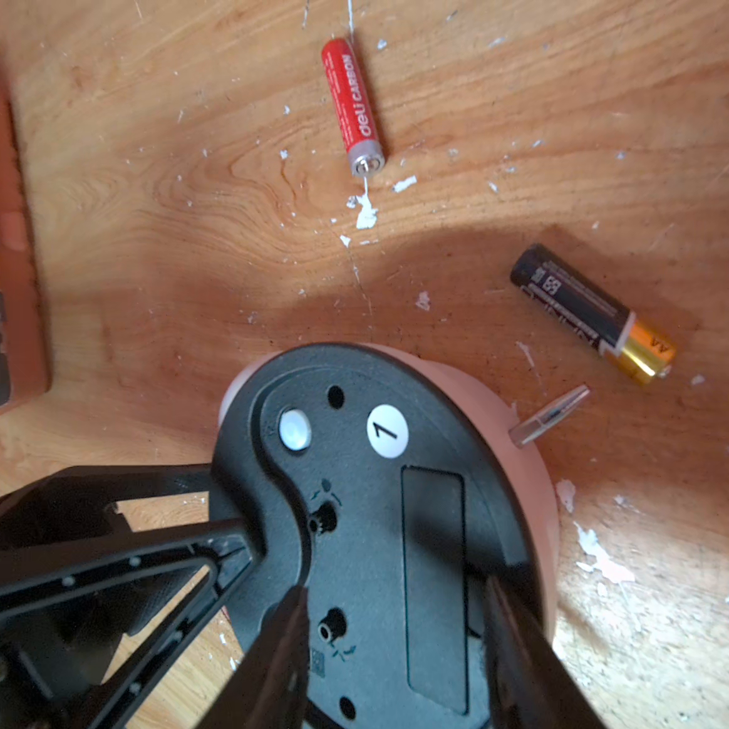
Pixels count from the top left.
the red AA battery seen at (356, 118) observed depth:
0.159 m.
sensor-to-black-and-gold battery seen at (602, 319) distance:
0.116 m.
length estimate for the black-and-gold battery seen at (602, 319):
0.049 m.
